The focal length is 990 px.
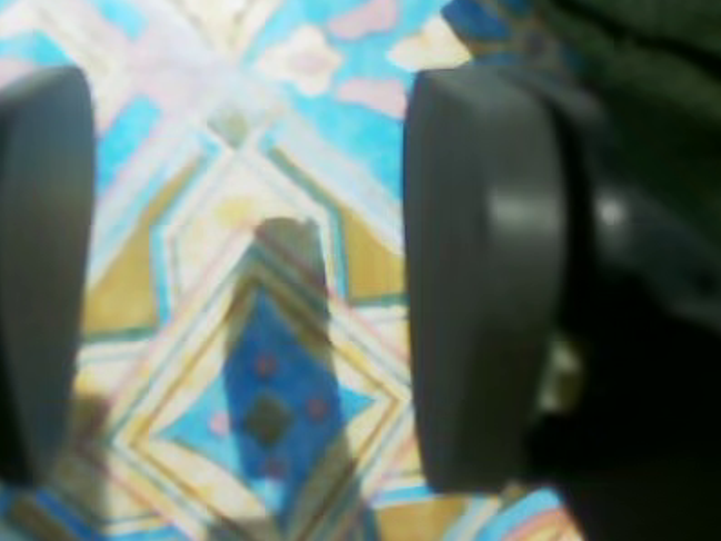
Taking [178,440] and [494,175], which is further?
[178,440]

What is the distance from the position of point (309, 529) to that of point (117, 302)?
0.06 m

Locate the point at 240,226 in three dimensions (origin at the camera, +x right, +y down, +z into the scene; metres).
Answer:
(-0.023, -0.009, 0.187)

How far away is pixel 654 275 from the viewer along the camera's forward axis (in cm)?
8.6

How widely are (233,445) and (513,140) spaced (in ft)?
0.37

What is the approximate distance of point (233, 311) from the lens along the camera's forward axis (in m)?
0.19

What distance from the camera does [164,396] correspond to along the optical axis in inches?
7.20

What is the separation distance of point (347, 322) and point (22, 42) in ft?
0.27

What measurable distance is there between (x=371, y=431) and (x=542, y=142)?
0.11 m

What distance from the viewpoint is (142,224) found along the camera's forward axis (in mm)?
182

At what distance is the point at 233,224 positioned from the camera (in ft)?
0.61

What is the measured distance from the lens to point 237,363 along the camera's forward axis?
0.19m

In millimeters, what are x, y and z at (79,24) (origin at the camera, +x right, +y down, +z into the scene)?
(-53, -46, 178)

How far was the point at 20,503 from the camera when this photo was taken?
17.6 centimetres

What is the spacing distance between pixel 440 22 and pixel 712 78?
0.05m

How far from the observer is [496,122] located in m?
0.09

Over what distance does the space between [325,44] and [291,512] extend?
0.295 feet

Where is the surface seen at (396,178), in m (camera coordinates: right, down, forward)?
(0.007, -0.018, 0.195)

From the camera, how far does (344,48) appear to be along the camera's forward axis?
0.630 ft
